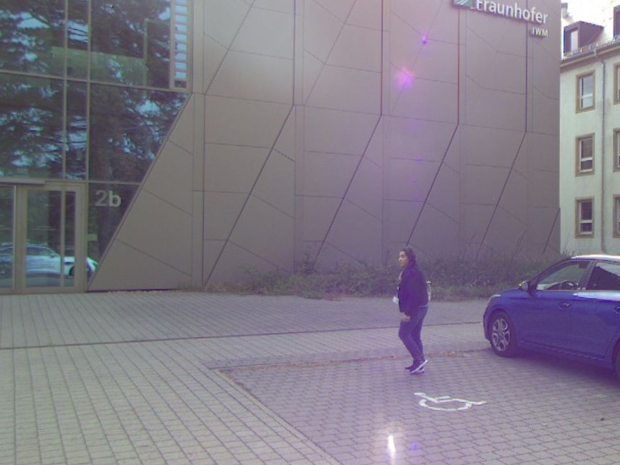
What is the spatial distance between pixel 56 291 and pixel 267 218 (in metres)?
5.52

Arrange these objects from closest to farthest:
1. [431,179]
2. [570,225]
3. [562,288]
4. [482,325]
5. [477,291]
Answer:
[562,288], [482,325], [477,291], [431,179], [570,225]

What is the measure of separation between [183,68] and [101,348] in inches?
420

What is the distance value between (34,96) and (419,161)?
2628cm

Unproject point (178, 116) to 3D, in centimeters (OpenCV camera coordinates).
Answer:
(-328, -285, 1843)

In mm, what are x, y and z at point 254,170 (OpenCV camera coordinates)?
(-1405, -1611, 19151)

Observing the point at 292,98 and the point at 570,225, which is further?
the point at 570,225

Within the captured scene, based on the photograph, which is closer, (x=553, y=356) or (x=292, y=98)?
(x=553, y=356)

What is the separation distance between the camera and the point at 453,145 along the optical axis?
21.5 meters

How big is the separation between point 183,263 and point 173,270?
0.91 ft

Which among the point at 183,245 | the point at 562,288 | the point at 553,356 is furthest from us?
the point at 183,245

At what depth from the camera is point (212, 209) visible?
61.6 ft

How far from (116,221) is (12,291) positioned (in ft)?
9.16

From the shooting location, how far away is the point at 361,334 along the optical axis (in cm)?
1083

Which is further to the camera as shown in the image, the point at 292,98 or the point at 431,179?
the point at 431,179

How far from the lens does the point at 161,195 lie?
60.0 ft

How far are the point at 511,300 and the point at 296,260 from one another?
426 inches

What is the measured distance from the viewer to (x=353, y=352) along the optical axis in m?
9.26

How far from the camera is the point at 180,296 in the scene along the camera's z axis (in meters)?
15.5

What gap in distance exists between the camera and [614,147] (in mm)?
35716

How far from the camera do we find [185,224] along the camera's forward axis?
60.6 ft

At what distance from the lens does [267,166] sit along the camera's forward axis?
760 inches

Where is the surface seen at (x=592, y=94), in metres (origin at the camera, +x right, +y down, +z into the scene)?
(15.80, -7.41, 37.04)
